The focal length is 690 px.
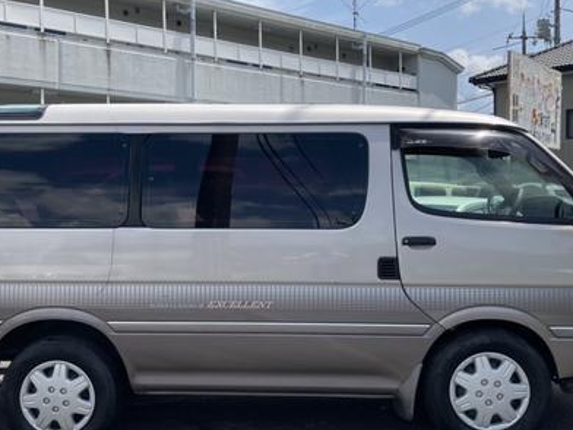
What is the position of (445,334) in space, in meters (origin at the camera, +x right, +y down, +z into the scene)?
(0.92, 0.69, 4.06)

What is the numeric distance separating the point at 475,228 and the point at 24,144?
2709 millimetres

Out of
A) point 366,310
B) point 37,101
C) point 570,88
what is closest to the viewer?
point 366,310

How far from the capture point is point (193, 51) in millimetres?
21460

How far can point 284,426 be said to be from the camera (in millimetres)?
4519

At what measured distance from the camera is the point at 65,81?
734 inches

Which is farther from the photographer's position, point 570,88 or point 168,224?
point 570,88

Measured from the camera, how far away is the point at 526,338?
4.14 metres

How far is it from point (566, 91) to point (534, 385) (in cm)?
2522

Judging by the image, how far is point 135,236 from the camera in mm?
4015

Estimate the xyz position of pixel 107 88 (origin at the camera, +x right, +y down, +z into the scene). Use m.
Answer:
(-5.05, -3.56, 19.45)

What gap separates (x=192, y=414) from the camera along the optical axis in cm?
477

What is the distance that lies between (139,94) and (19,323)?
56.0 feet

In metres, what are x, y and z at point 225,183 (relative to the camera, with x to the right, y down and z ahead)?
(-0.36, -0.18, 4.07)

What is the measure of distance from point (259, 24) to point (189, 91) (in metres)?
4.25

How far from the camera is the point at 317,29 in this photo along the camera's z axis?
26.1 metres

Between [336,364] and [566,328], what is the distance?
1.33 metres

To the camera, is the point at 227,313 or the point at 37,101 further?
the point at 37,101

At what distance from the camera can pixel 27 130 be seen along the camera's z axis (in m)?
4.13

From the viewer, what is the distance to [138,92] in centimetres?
2025

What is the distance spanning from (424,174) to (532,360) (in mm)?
1241

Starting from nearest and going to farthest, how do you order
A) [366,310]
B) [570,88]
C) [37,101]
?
[366,310], [37,101], [570,88]

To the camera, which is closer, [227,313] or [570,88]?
[227,313]
